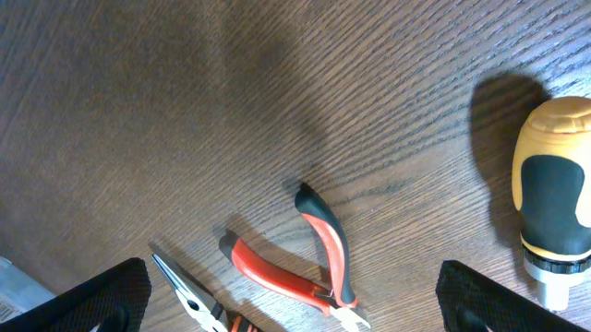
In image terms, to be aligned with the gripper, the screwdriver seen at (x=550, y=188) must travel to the left.
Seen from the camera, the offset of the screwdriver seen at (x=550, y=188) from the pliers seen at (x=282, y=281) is 10.2 cm to the right, 6.4 cm up and 7.6 cm back.
